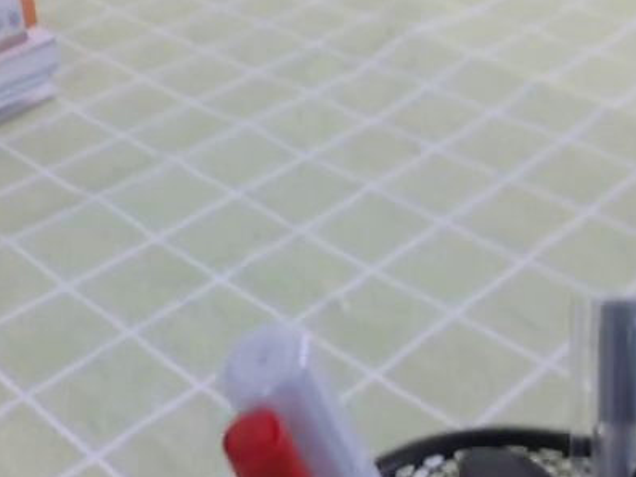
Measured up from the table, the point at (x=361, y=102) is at 0.0 centimeters.
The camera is 24.0 centimeters above the table.
